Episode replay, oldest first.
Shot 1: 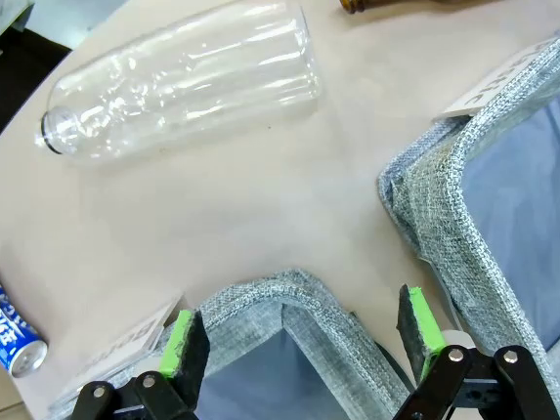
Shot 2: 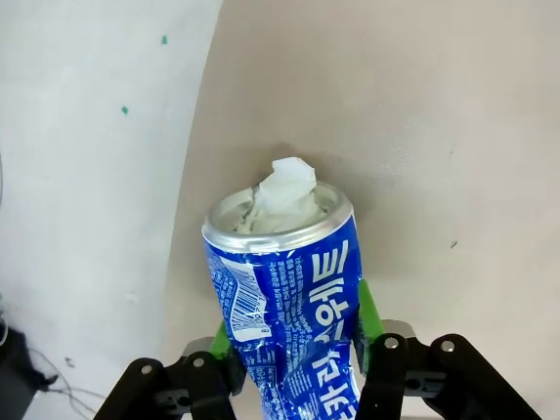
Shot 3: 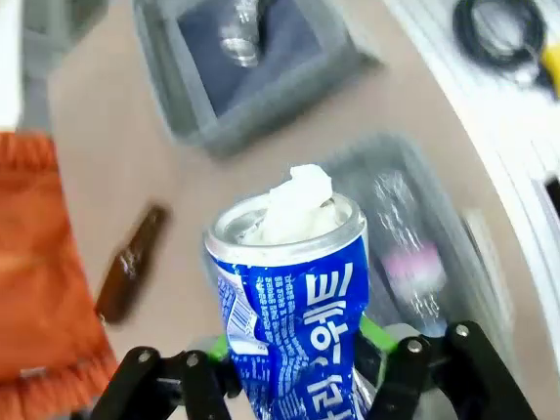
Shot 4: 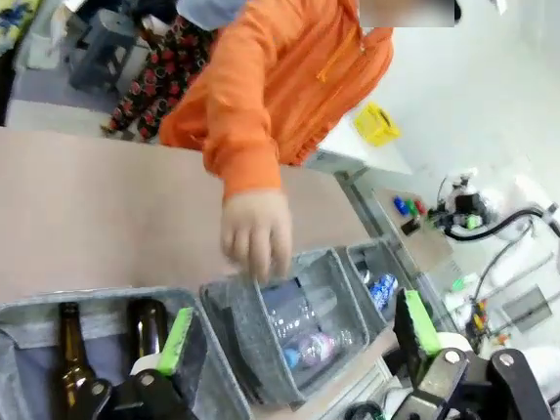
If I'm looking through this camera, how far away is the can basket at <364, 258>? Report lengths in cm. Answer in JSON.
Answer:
{"value_cm": 103.4}
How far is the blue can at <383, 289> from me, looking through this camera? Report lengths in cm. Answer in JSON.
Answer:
{"value_cm": 87.0}
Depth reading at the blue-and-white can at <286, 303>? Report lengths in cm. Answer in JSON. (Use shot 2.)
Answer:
{"value_cm": 10.8}
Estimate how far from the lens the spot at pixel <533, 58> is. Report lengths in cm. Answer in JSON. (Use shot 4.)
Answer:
{"value_cm": 259.8}
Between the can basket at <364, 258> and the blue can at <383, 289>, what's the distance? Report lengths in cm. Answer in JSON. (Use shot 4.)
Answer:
{"value_cm": 17.6}
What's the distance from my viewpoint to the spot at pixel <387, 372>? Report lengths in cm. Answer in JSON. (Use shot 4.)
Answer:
{"value_cm": 103.6}
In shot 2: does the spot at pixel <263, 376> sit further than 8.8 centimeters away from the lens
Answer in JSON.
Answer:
{"value": true}
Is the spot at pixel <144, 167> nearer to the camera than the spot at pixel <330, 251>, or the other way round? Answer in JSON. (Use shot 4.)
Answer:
{"value": "spot at pixel <144, 167>"}
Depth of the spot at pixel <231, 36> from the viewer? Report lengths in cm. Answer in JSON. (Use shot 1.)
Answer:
{"value_cm": 20.1}
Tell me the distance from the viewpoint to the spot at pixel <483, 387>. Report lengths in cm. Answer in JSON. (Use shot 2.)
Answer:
{"value_cm": 7.8}
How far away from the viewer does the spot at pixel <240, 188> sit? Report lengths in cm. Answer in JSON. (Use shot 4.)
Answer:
{"value_cm": 43.9}
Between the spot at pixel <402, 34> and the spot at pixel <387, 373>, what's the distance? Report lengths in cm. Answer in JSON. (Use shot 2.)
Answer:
{"value_cm": 12.0}
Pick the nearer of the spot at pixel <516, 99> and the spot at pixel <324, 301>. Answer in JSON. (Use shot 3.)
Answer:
{"value": "spot at pixel <324, 301>"}
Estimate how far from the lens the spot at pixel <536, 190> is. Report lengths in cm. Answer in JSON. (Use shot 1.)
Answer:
{"value_cm": 21.9}
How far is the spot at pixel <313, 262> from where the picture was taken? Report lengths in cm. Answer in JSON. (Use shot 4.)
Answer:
{"value_cm": 73.5}
